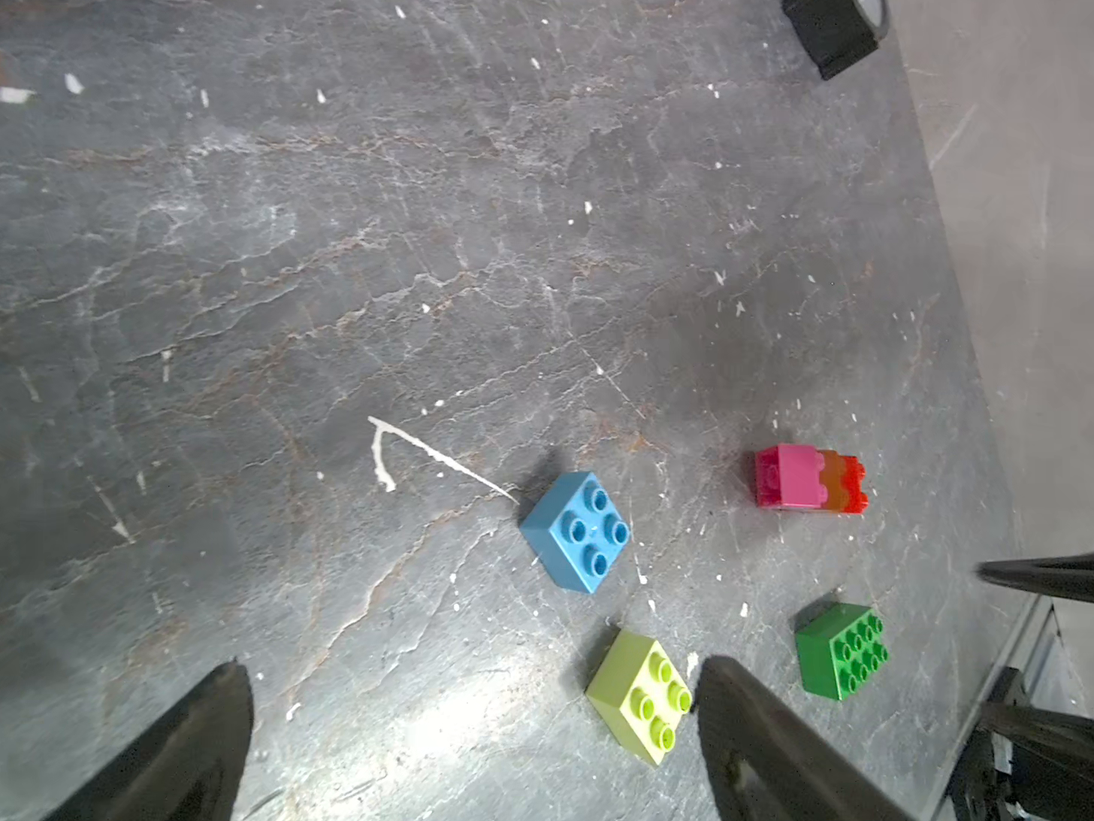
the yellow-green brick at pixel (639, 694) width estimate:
4 centimetres.
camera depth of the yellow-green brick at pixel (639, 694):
20 centimetres.
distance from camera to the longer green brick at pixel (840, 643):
29 centimetres.
